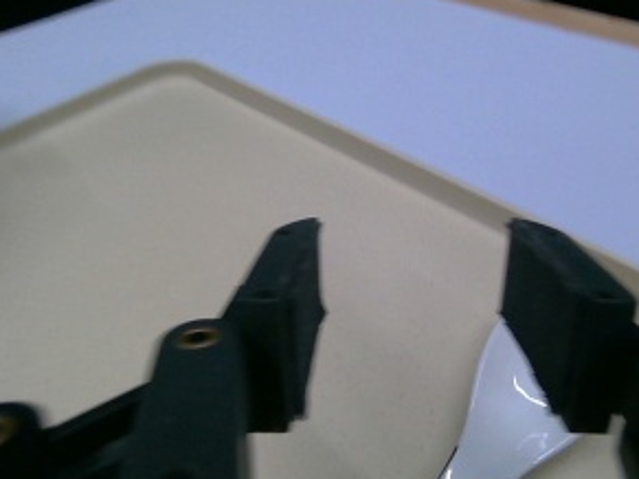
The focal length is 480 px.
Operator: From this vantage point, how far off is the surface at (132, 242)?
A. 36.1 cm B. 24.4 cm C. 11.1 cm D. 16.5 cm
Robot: B. 24.4 cm
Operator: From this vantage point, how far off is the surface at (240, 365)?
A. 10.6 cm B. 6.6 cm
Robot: B. 6.6 cm
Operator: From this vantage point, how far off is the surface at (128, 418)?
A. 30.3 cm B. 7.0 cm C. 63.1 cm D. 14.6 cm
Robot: B. 7.0 cm
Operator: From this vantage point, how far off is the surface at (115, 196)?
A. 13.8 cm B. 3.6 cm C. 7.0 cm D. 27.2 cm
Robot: D. 27.2 cm
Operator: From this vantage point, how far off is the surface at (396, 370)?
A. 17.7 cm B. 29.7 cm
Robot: A. 17.7 cm
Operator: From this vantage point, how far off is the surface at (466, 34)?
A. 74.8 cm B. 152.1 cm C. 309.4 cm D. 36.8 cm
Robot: D. 36.8 cm
